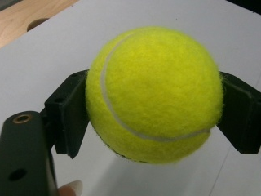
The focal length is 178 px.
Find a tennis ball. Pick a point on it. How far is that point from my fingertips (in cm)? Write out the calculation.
Where the fingertips would meet: pixel (146, 90), depth ≈ 10.8 cm
Tennis ball: pixel (153, 94), depth ≈ 7.7 cm
Forward = object depth − fingertip depth = 7.7 − 10.8 = -3.1 cm
Right of the fingertips ≈ 0.2 cm
Down from the fingertips ≈ 0.3 cm
Total distance = √(forward² + right² + down²) = √((-3.1)² + 0.2² + 0.3²) = 3.1 cm
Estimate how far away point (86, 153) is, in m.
0.171
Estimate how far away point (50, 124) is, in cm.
7.7
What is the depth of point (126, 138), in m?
0.082
